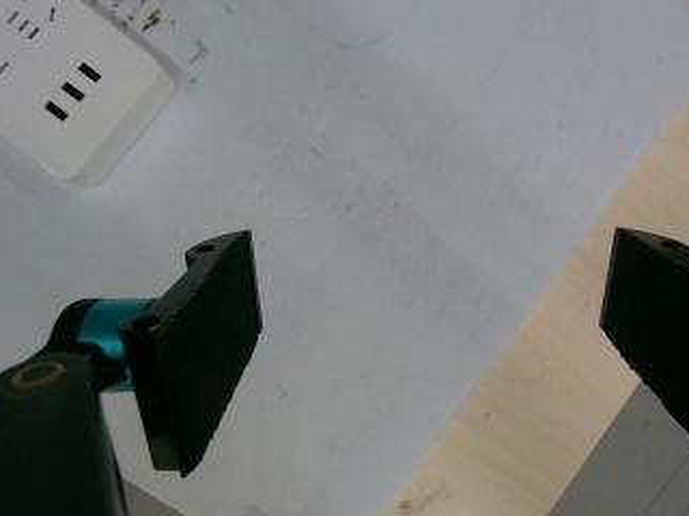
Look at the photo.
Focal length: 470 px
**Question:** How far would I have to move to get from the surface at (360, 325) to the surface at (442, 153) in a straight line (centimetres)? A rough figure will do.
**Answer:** Around 13 centimetres.

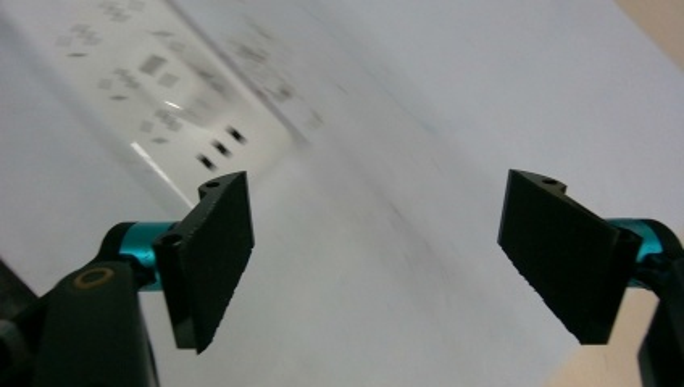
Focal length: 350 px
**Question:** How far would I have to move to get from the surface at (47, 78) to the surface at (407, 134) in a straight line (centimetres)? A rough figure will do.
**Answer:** Around 28 centimetres.

